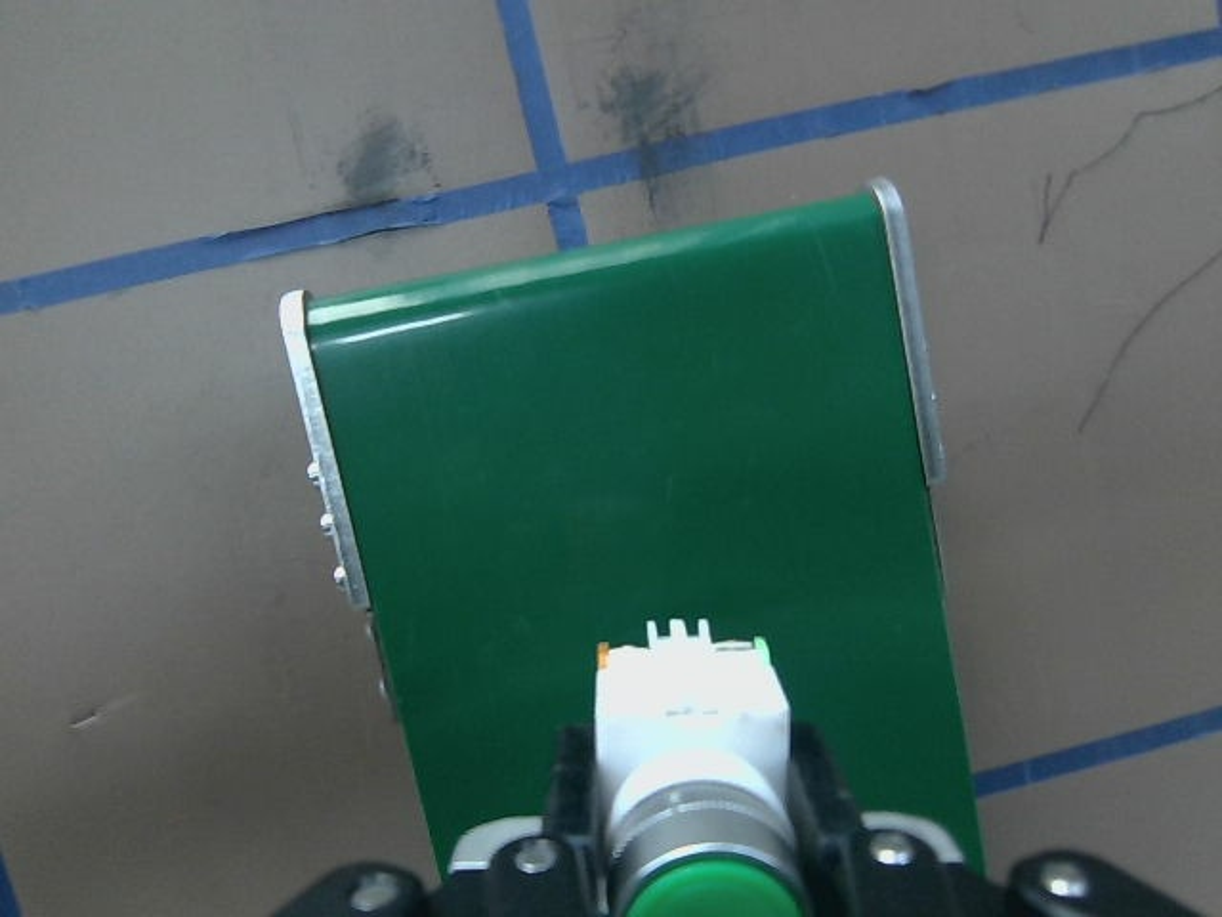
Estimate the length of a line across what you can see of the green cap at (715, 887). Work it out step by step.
Physical size ≈ 1.7 cm
Endpoints: (644, 887), (783, 887)
Apparent size = 783 − 644 = 139 px
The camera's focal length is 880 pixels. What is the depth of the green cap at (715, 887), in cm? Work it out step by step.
Distance = focal length × physical size / apparent size = 880 × 1.7 / 139 = 10.8 cm
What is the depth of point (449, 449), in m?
0.215
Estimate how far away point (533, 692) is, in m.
0.223
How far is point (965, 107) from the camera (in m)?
0.289
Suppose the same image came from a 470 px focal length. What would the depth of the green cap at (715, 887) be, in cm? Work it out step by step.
Distance = focal length × physical size / apparent size = 470 × 1.7 / 139 = 5.7 cm
